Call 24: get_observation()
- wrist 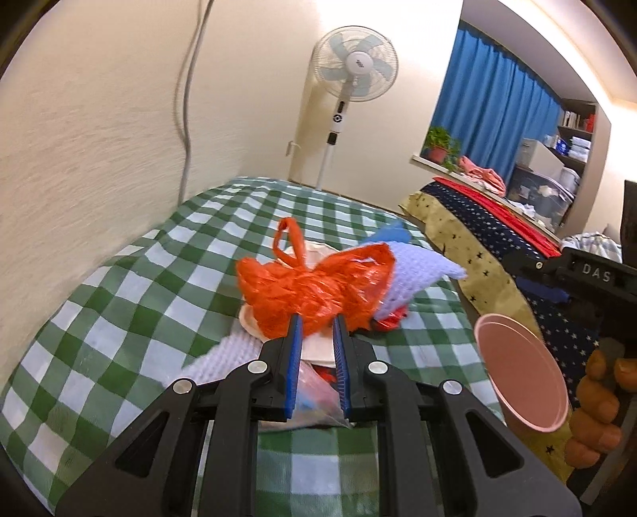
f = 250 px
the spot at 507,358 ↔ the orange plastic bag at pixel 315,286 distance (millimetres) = 453
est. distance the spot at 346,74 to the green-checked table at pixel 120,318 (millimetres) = 1287
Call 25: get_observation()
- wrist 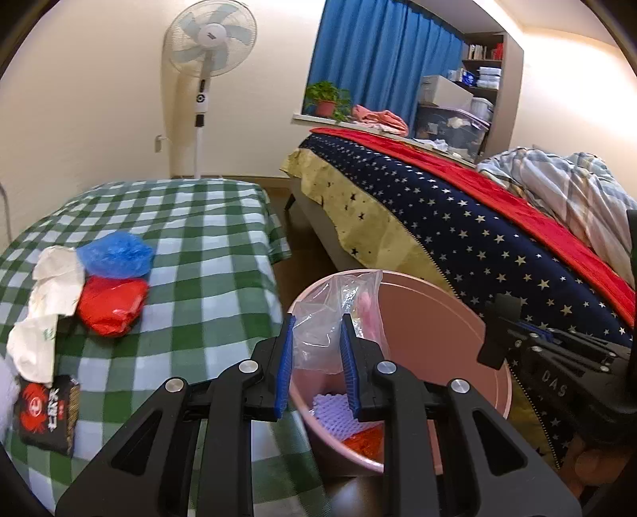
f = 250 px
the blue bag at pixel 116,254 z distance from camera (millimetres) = 176
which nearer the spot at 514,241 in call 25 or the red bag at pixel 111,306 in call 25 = red bag at pixel 111,306 in call 25
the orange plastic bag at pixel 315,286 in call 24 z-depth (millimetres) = 180
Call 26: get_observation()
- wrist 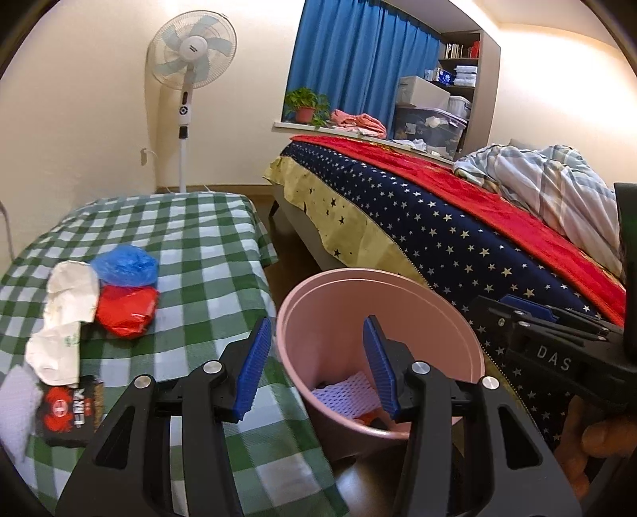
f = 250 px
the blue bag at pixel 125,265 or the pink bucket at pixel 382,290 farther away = pink bucket
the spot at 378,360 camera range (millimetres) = 91
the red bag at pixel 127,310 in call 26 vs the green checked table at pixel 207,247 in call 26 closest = red bag
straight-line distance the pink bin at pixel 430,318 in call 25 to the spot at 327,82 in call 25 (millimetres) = 1785
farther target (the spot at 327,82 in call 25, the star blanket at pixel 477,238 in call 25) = spot at 327,82 in call 25
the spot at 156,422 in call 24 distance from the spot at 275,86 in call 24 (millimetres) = 803
